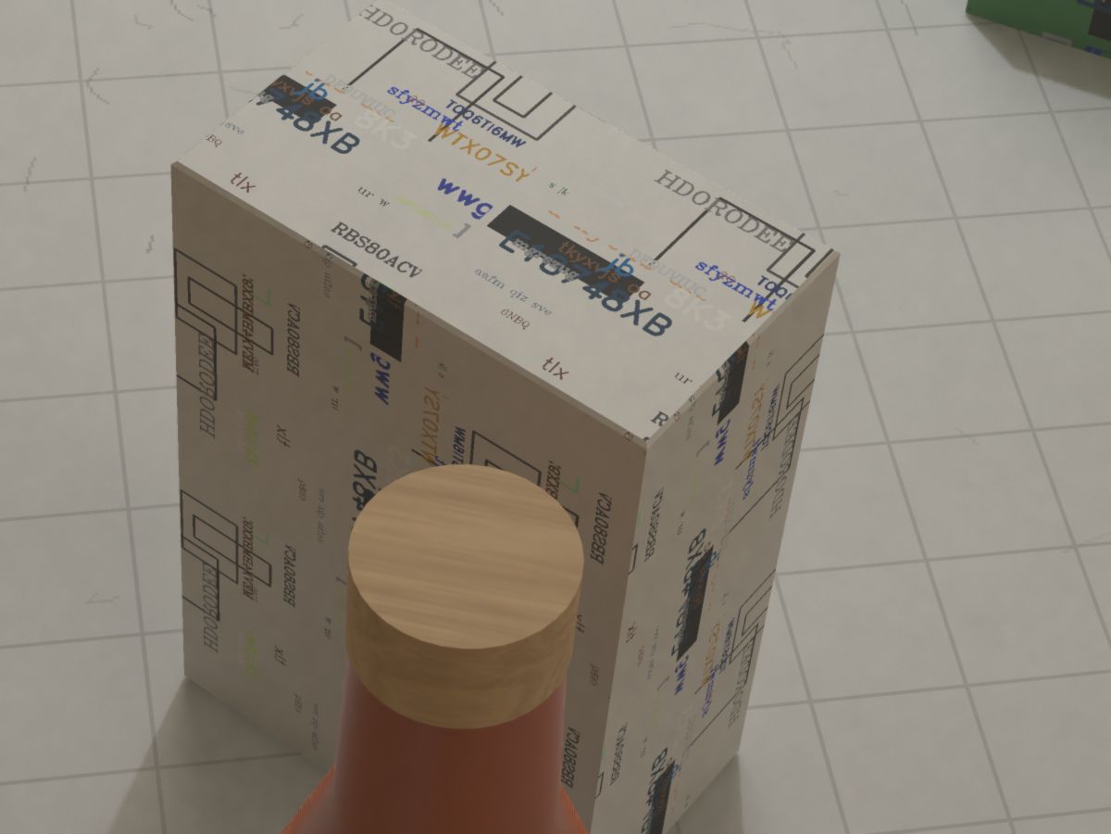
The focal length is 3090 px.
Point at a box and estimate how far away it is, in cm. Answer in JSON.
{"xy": [497, 335], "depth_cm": 52.5}
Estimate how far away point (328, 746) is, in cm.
64.0
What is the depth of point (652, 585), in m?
0.550
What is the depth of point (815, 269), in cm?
54.1
